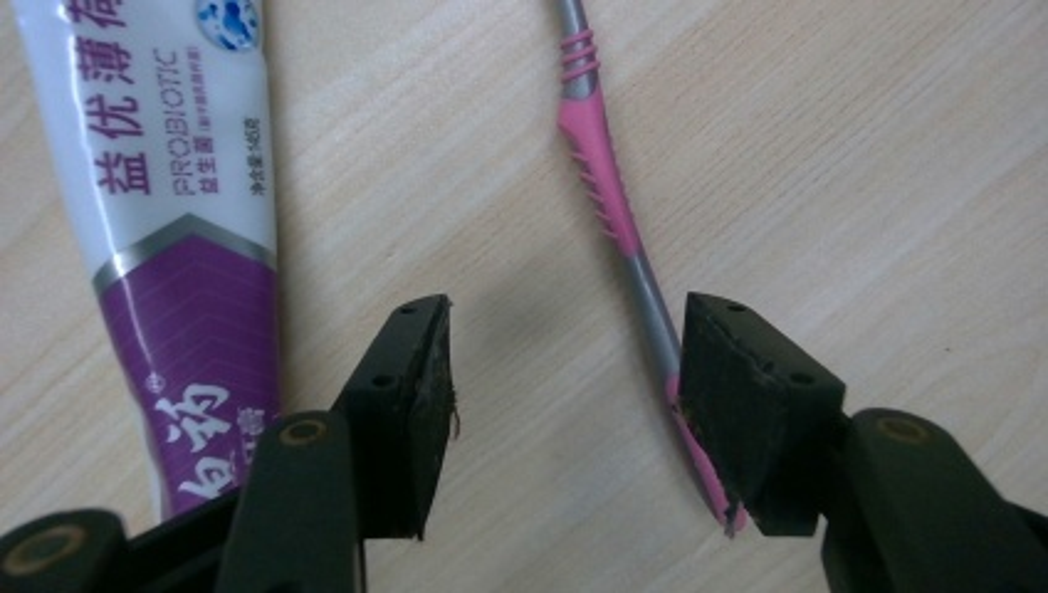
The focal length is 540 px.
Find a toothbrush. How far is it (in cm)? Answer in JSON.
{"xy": [584, 122], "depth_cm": 12.1}
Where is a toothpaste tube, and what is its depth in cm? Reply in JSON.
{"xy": [147, 65], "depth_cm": 10.2}
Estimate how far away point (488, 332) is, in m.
0.136
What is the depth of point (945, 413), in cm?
15.0
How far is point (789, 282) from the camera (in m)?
0.140
